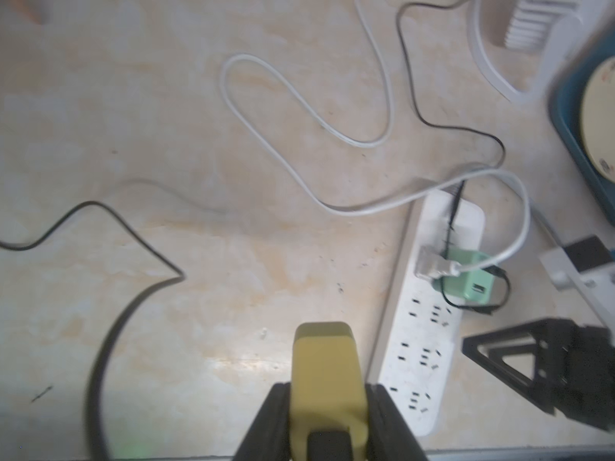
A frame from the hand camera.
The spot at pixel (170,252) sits 23.3 centimeters from the camera.
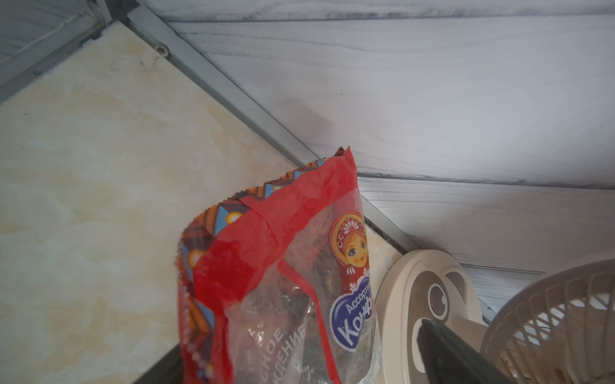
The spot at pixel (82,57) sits 16.0 centimeters from the camera.
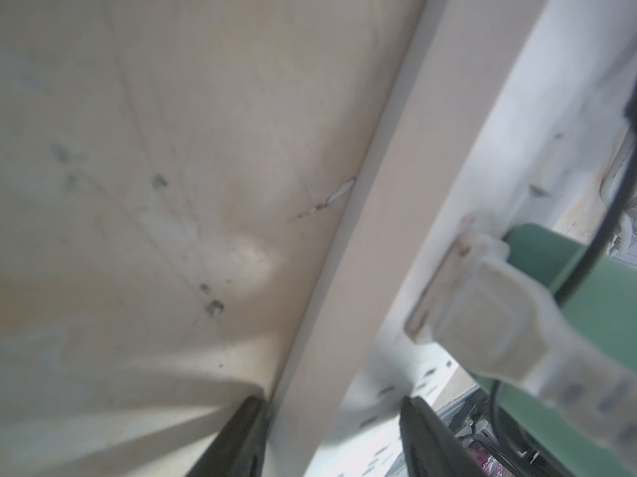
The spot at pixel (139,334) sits 5.3 centimeters from the camera.
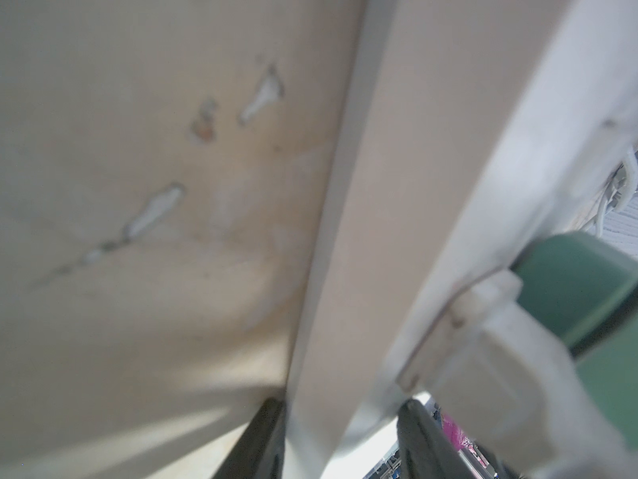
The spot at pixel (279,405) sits 8.5 centimeters from the camera.
